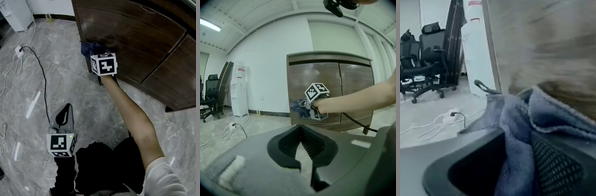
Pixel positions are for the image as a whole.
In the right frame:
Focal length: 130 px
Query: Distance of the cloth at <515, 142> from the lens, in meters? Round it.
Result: 0.11
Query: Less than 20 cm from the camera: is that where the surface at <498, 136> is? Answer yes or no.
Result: Yes.
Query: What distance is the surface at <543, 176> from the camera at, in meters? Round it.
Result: 0.10
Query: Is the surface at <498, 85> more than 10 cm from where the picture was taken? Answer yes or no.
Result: Yes.
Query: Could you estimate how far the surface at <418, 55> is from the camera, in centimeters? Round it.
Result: 252
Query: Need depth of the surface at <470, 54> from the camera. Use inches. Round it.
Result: 54
